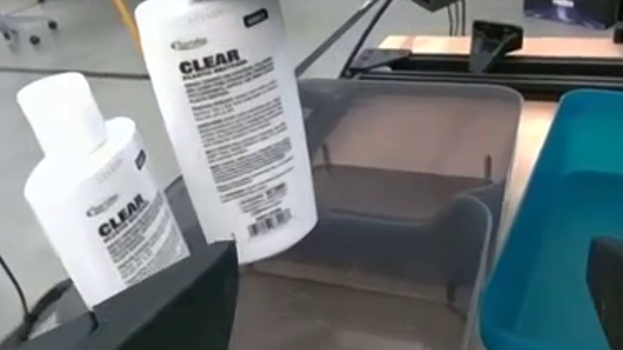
gripper has to go left to reach the white bottle at (230,107)? Answer yes or no.
Yes.
Looking down the gripper's axis, how far ahead of the tips is the dark grey tray at (388,275), in inches?
~8.1 inches.
Approach-axis distance from fingertips to the white bottle at (230,107), please. Measure in inches.
~6.7 inches.
